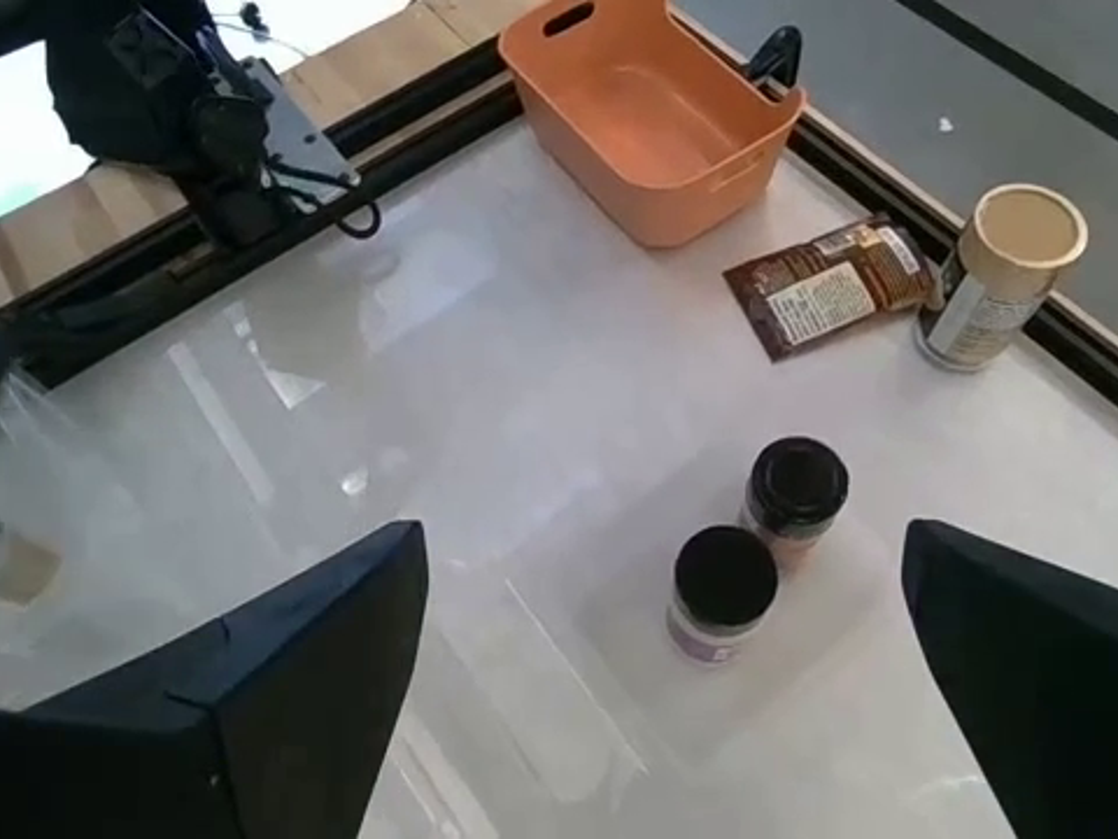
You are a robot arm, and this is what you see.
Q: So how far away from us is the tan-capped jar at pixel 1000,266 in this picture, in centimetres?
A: 40.1 centimetres.
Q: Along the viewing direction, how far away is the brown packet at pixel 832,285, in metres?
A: 0.512 metres.
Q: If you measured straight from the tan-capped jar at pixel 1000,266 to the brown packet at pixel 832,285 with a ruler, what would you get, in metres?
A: 0.124 metres.
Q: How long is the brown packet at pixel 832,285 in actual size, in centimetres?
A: 12.3 centimetres.
